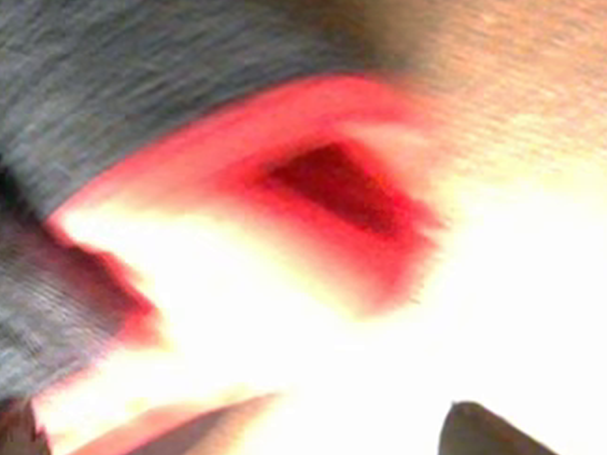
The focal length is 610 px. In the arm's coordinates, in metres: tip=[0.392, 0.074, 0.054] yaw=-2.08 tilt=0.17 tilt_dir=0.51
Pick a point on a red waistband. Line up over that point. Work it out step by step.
Red waistband: pixel (342, 198)
Where the gripper would land: (263, 315)
Error right in the picture ≈ 0.015 m
Error up in the picture ≈ 0.024 m
Picture right, in the arm's axes = (cos(yaw), sin(yaw)) = (cos(-2.08), sin(-2.08)) = (-0.487, -0.873)
Picture up, in the arm's axes = (-sin(yaw), cos(yaw)) = (0.873, -0.487)
Move = error right · picture right + error up · picture up = 0.015 · (-0.487, -0.873) + 0.024 · (0.873, -0.487) = (0.014, -0.025) m
Target = tip + move = (0.392, 0.074) + (0.014, -0.025) = (0.406, 0.049) m
Length of the move = √(0.014² + (-0.025)²) = 0.029 m
Lined up before moving (within 0.02 m)? 0.029 ≥ 0.02, so no
